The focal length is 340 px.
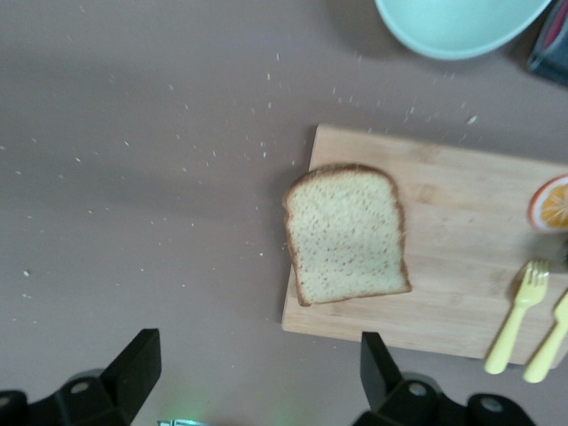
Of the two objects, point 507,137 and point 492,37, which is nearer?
point 492,37

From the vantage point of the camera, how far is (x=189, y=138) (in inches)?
12.49

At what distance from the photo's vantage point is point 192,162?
32.8cm

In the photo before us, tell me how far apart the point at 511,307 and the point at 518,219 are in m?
0.11

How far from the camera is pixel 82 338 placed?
447 millimetres

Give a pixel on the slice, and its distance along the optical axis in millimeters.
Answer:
[348, 233], 315 millimeters

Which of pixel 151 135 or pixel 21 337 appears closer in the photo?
pixel 151 135

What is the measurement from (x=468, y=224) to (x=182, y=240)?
0.945 ft

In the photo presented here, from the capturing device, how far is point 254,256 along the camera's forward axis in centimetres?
37.3

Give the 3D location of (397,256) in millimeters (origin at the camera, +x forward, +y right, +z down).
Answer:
(323, 104, 39)

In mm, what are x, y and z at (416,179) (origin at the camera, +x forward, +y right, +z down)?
(307, 117, -31)

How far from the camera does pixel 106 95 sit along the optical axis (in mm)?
304

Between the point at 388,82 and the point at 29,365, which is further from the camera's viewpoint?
the point at 29,365

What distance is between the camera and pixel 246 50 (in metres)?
0.28

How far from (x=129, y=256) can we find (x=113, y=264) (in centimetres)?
2.5

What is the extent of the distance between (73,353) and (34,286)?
0.12 meters

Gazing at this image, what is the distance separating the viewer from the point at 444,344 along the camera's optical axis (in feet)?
1.29

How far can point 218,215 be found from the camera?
35.2cm
